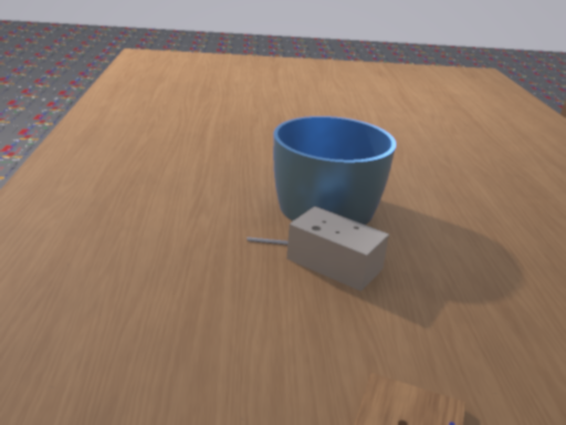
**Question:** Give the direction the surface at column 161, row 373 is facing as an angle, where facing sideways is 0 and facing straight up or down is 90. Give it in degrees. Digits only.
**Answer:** 90

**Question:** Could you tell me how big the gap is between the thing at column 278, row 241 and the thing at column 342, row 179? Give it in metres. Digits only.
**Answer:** 0.04

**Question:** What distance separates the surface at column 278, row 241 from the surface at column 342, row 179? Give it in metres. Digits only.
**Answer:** 0.11

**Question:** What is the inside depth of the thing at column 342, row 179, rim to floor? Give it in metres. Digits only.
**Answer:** 0.10

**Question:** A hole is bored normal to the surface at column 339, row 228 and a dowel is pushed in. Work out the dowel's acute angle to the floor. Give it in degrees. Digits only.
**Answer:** 90

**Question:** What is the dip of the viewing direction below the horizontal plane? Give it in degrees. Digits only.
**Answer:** 29

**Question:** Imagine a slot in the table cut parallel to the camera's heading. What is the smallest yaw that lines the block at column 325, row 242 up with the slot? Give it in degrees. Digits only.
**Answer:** 58

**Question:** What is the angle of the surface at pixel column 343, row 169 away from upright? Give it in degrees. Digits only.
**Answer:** 1

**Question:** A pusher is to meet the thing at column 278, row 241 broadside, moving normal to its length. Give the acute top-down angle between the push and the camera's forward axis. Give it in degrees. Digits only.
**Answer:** 4

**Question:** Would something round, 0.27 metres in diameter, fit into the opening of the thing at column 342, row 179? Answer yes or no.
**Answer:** No.

